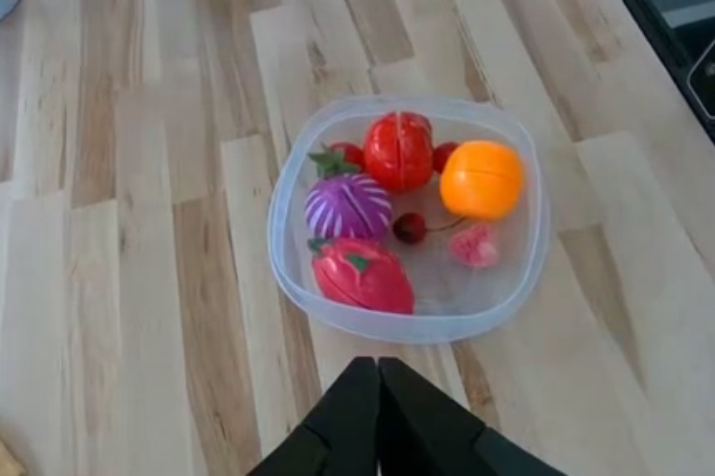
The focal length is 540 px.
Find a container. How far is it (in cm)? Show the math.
Position in the image: (470, 297)
Edges: (269, 219), (549, 219)
Span in the image = 549 - 269 = 280 px
True span ~ 20.0 cm
Depth = focal length * true span / span in the image = 540 * 20.0 / 280 = 38.6 cm
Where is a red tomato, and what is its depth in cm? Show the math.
Position in the image: (400, 135)
Edges: (398, 113), (398, 191)
Span in the image = 191 - 113 = 78 px
True span ~ 5.2 cm
Depth = focal length * true span / span in the image = 540 * 5.2 / 78 = 36.0 cm
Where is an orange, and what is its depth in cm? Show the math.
Position in the image: (481, 184)
Edges: (440, 180), (523, 180)
Span in the image = 523 - 440 = 83 px
True span ~ 5.2 cm
Depth = focal length * true span / span in the image = 540 * 5.2 / 83 = 33.8 cm
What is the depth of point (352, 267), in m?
0.33
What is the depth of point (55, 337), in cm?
38.0
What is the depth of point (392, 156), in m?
0.35
